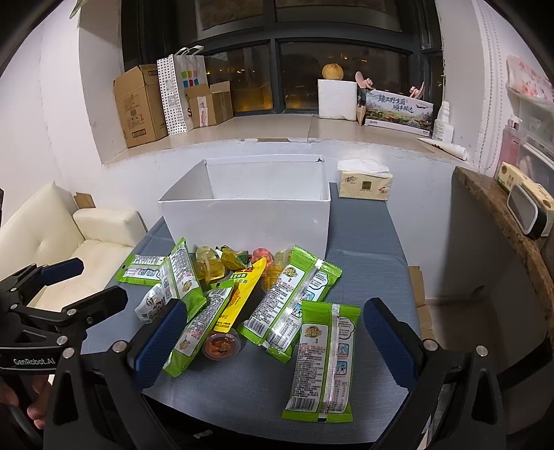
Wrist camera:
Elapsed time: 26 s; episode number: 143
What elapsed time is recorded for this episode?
The recorded elapsed time is 26 seconds.

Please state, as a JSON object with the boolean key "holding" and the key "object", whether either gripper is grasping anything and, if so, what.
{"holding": false, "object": null}

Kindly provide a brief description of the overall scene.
A blue-grey work surface holds a white bin and an assortment of packaged goods, many of them in green and white wrappers. Black robotic grippers extend into view from the left and the bottom of the image. Behind the surface, a ledge beneath a dark-framed window carries cardboard boxes, a bag and various other items.

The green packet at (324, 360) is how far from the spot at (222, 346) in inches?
4.8

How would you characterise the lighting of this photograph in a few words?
Bright and fairly even indoors

